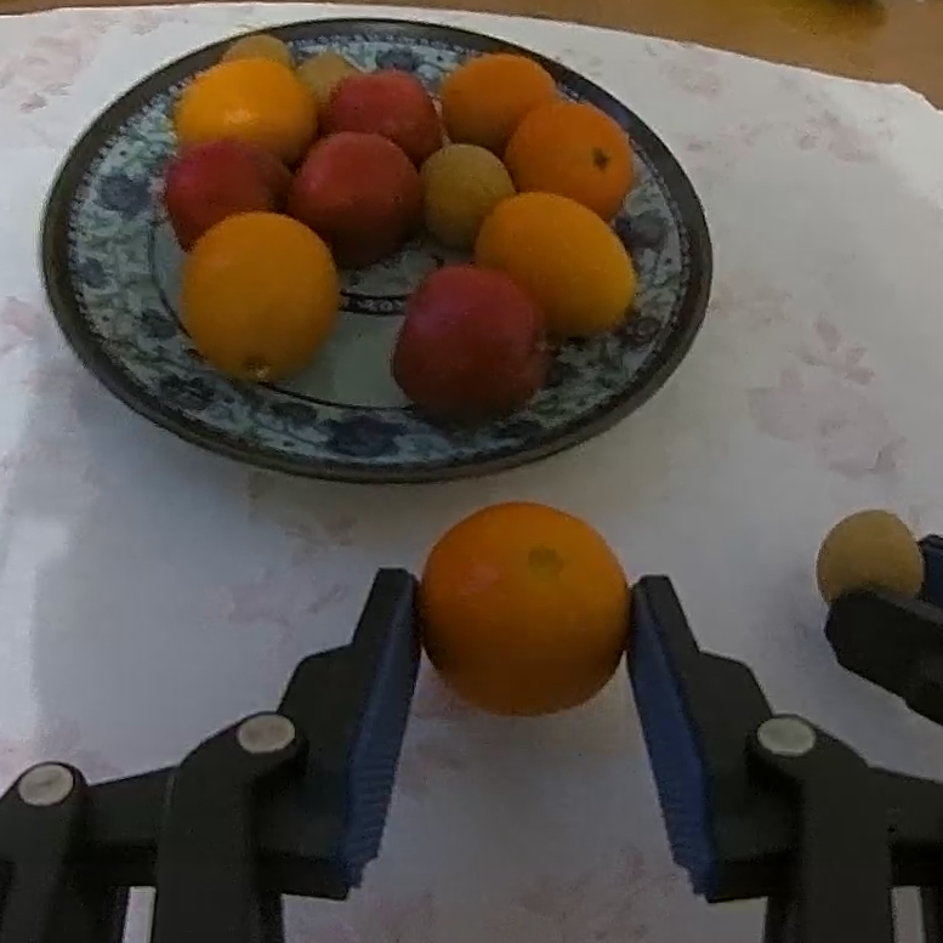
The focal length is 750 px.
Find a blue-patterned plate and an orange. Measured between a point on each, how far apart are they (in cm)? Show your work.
Blue-patterned plate: pixel (341, 419), depth ≈ 15.4 cm
Orange: pixel (523, 594), depth ≈ 10.6 cm
Difference across the image ≈ 4.5 cm
Depth difference = 15.4 - 10.6 = 4.8 cm
Distance = √(difference across the image² + depth difference²) = √(4.5² + 4.8²) = 6.6 cm
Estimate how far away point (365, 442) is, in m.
0.149
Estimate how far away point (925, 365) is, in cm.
21.3
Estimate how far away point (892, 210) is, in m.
0.260
